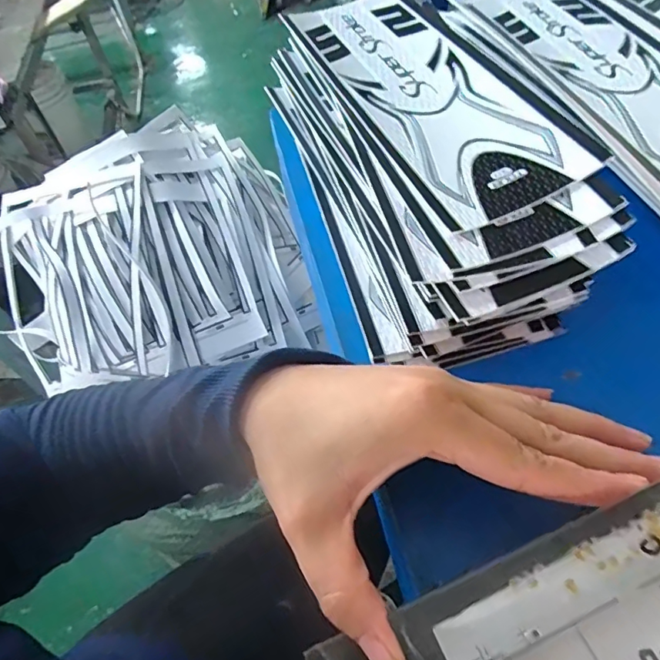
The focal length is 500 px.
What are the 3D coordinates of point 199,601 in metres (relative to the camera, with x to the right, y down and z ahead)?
(-0.125, 0.260, 0.486)

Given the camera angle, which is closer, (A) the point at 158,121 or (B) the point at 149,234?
(B) the point at 149,234

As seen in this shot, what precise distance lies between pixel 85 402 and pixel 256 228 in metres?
0.44

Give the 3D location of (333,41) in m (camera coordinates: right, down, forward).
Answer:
(0.002, -0.216, 0.376)

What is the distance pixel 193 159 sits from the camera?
737 mm

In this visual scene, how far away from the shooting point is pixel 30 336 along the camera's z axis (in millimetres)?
725

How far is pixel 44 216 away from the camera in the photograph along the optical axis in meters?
0.70

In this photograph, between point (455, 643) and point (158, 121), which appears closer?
point (455, 643)

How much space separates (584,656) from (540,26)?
442mm

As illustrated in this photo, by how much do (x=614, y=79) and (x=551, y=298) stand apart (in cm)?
21.8

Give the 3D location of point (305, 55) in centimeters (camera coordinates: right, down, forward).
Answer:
(-1.8, -20.0, 36.5)

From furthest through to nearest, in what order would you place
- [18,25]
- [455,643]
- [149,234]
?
[18,25] > [149,234] > [455,643]

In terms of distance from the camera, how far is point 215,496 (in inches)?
25.16

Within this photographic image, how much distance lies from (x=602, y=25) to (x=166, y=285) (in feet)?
1.72

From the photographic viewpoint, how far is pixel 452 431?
0.603 feet

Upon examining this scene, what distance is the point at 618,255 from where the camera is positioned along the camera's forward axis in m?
0.24

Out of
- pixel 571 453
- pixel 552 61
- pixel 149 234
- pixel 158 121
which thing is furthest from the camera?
pixel 158 121

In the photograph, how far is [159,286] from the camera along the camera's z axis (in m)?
0.65

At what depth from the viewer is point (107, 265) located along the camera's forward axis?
2.171 ft

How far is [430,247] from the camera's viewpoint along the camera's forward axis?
9.82 inches

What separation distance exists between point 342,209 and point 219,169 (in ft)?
1.49

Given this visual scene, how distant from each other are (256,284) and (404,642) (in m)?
0.54
